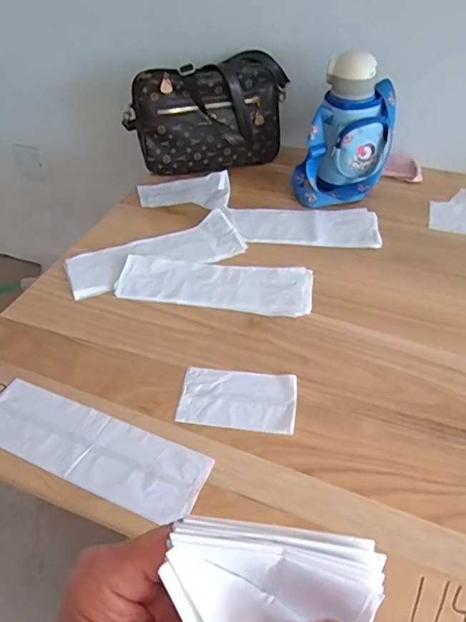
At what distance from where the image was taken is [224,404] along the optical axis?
0.521 meters

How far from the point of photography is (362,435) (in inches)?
19.43

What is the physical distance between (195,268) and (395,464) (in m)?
0.362

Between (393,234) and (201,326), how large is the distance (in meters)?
0.331

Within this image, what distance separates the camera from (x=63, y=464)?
0.471 m

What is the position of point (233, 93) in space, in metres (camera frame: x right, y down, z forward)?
(0.001, -0.360, 0.805)

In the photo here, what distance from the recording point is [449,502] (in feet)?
1.457

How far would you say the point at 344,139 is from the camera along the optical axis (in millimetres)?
734

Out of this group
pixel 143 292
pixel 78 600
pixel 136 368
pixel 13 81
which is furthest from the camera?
pixel 13 81

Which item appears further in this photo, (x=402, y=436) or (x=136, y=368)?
(x=136, y=368)

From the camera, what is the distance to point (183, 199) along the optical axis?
0.819 meters

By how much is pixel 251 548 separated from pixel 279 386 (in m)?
0.359

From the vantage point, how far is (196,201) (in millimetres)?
815

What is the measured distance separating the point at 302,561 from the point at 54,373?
444mm

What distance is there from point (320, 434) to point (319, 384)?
0.063m

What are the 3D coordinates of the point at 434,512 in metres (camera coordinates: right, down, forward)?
(0.181, 0.181, 0.438)

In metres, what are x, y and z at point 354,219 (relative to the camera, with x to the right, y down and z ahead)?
(0.189, -0.143, 0.757)

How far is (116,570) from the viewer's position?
0.659ft

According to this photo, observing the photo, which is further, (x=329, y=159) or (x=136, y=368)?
(x=329, y=159)

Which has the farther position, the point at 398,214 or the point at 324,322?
the point at 398,214

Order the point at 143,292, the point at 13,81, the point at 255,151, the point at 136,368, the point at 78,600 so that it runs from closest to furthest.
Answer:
the point at 78,600 → the point at 136,368 → the point at 143,292 → the point at 255,151 → the point at 13,81

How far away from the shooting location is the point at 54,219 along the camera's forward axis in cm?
134.6

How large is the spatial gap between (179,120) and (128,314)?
1.223 feet
